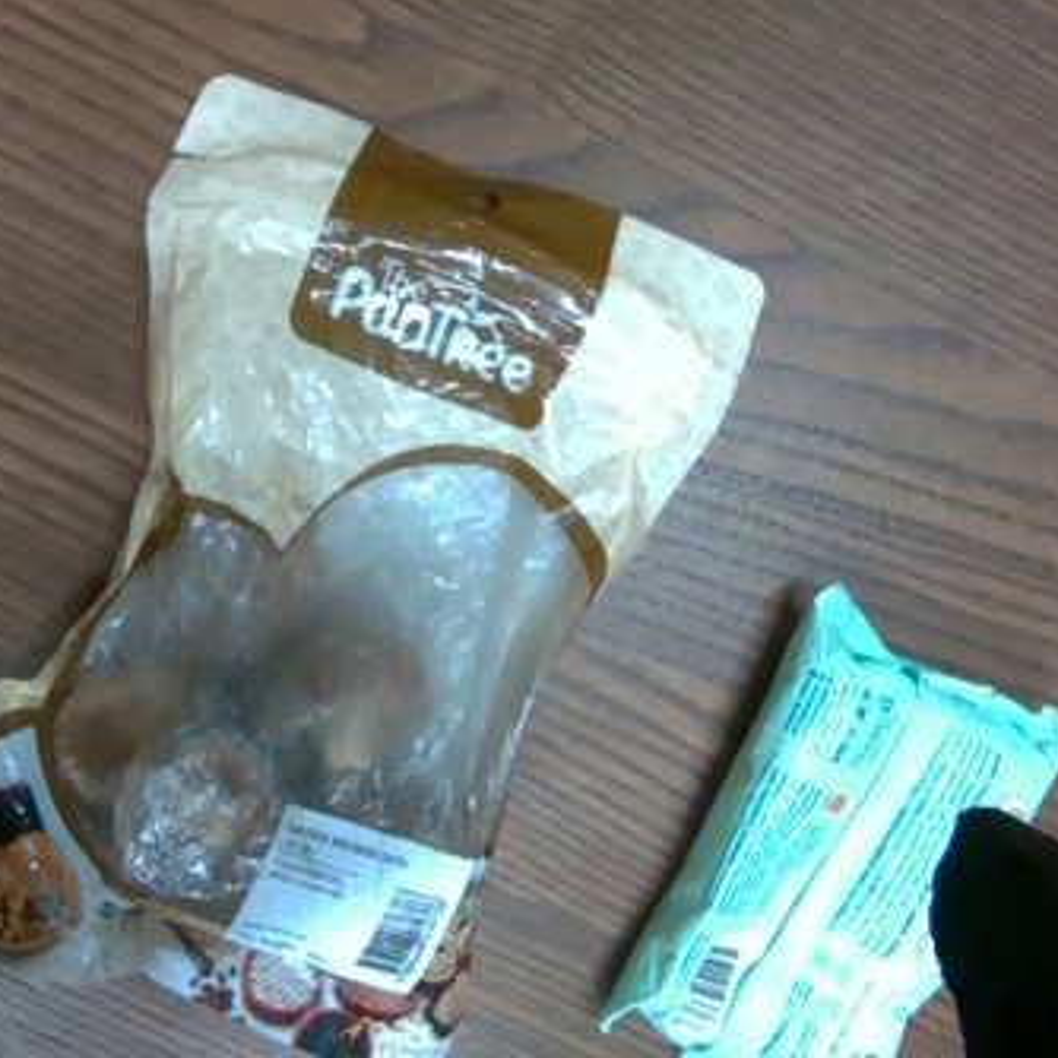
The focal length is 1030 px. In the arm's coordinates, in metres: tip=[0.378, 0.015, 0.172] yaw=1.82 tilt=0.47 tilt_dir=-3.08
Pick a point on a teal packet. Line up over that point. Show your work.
Teal packet: at (783, 967)
Spot straight below the gripper: (374, 637)
Offset right in the picture ≈ 0.106 m
Offset up in the picture ≈ -0.087 m
Picture right, in the arm's axes = (cos(yaw), sin(yaw)) = (cos(1.82), sin(1.82)) = (-0.247, 0.969)
Picture up, in the arm's axes = (-sin(yaw), cos(yaw)) = (-0.969, -0.247)
Move = offset right × picture right + offset up × picture up = 0.106 × (-0.247, 0.969) + (-0.087) × (-0.969, -0.247) = (0.058, 0.124) m
New position = tip + move = (0.378, 0.015) + (0.058, 0.124) = (0.436, 0.139) m
Distance to move = √(0.058² + 0.124²) = 0.137 m
Lined up before moving (within 0.02 m)? 0.137 ≥ 0.02, so no
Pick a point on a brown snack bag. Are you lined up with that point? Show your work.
Brown snack bag: at (451, 346)
Spot straight below the gripper: (374, 637)
Offset right in the picture ≈ 0.018 m
Offset up in the picture ≈ 0.070 m
Picture right, in the arm's axes = (cos(yaw), sin(yaw)) = (cos(1.82), sin(1.82)) = (-0.247, 0.969)
Picture up, in the arm's axes = (-sin(yaw), cos(yaw)) = (-0.969, -0.247)
Move = offset right × picture right + offset up × picture up = 0.018 × (-0.247, 0.969) + 0.070 × (-0.969, -0.247) = (-0.072, 0.000) m
New position = tip + move = (0.378, 0.015) + (-0.072, 0.000) = (0.306, 0.015) m
Distance to move = √((-0.072)² + 0.000²) = 0.072 m
Lined up (within 0.02 m)? 0.072 ≥ 0.02, so no
